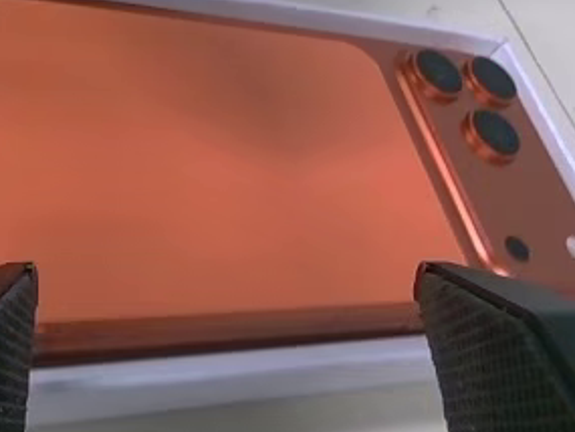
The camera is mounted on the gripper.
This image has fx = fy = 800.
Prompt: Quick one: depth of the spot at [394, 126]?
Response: ~202 mm

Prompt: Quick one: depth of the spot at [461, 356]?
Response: ~93 mm

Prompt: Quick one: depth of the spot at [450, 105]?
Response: ~220 mm

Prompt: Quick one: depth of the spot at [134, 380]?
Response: ~127 mm

